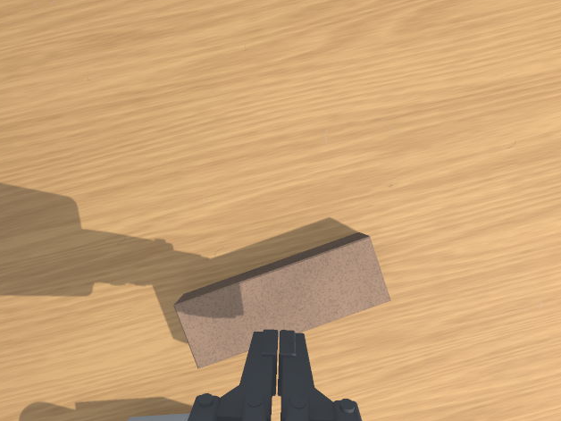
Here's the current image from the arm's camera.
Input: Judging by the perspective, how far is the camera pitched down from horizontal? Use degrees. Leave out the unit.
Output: 88
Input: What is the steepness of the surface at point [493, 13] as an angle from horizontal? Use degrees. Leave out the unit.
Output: 0
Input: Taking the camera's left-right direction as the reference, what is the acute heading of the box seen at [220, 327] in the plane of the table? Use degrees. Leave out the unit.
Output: 19
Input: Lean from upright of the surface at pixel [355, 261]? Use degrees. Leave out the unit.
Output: 90
